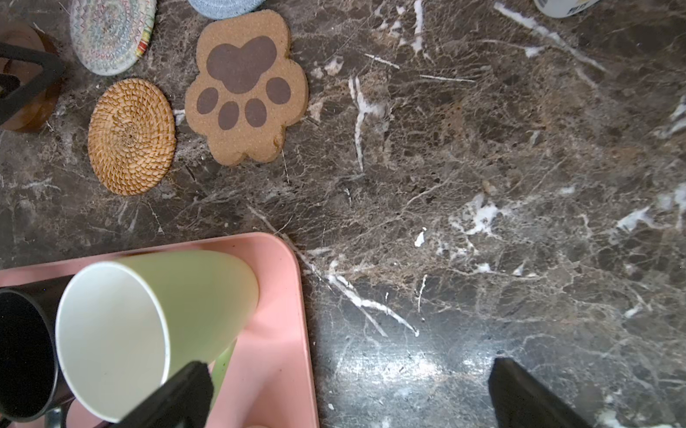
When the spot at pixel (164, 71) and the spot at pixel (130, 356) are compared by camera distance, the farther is the spot at pixel (164, 71).
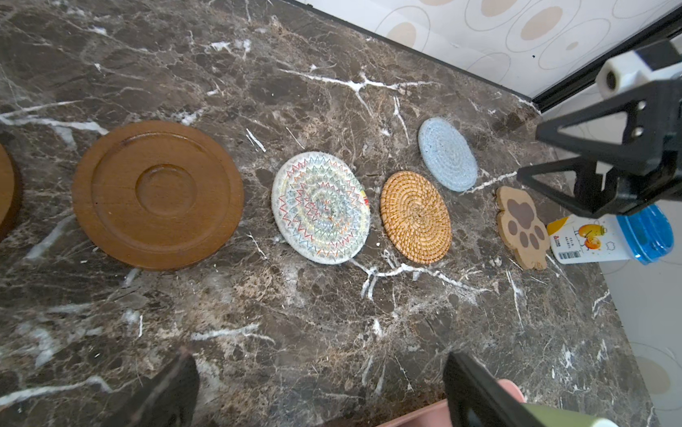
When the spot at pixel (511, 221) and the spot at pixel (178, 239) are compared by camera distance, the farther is the spot at pixel (511, 221).
